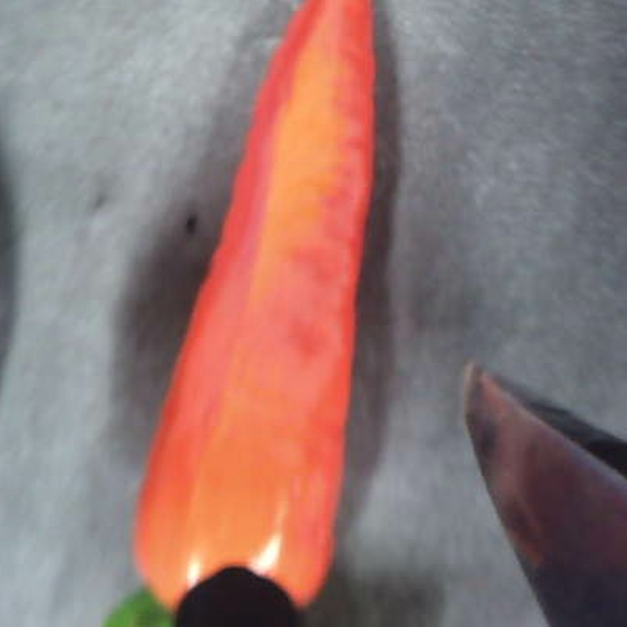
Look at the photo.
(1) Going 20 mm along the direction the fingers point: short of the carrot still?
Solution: No.
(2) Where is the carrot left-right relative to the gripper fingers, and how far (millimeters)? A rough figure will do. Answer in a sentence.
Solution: The lateral offset of the carrot from the gripper fingertips is 10 mm right.
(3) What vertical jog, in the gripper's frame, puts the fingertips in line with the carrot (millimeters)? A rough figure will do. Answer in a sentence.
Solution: Looking through the wrist camera, the vertical separation between the gripper's forward line and the carrot is 10 mm up.
